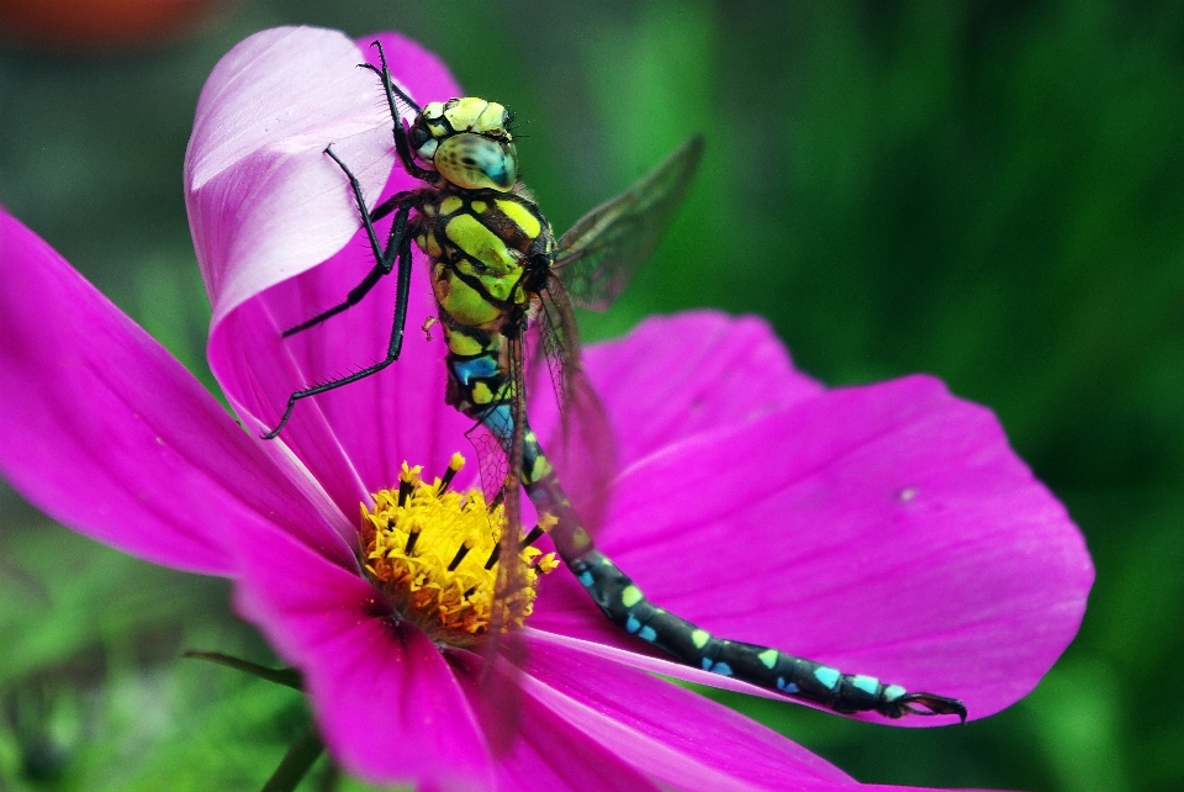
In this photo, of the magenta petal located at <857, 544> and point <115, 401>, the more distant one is the magenta petal located at <857, 544>.
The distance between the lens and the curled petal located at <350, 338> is 15.4 centimetres.
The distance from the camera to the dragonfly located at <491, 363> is 14.9 centimetres.
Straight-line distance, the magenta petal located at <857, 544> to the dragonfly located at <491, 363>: 3.6 centimetres.
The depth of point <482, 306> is 14.6 centimetres.
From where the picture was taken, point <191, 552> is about 12.3 centimetres away.
